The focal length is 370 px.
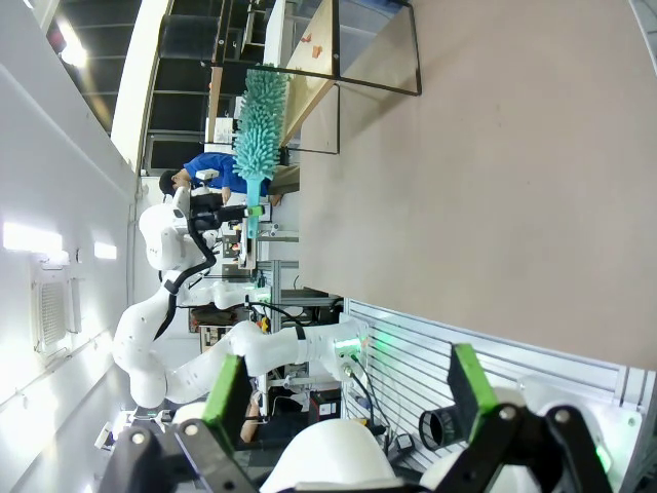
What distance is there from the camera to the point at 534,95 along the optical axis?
1.156 feet

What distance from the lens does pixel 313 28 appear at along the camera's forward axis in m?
0.630

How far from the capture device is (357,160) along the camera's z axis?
83.8 centimetres

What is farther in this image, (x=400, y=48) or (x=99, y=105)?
(x=99, y=105)

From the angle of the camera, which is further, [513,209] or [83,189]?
[83,189]

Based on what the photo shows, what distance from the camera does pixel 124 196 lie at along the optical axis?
15.832 feet

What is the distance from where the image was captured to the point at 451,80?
0.497 meters

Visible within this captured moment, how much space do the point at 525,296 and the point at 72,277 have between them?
3.702 m

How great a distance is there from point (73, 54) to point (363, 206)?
5795 millimetres

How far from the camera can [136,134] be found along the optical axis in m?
5.041

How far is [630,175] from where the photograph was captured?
0.812 ft

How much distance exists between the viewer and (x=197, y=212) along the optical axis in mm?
862

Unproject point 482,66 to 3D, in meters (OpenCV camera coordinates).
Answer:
(0.209, -0.255, 0.428)

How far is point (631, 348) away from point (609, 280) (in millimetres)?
68

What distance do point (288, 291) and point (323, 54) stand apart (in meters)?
2.298

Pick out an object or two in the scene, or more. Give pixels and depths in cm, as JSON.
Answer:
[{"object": "shelf", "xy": [319, 42], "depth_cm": 58.6}]

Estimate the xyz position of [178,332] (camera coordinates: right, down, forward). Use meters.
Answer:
(-2.398, 1.244, 5.463)

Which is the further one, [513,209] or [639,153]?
[513,209]
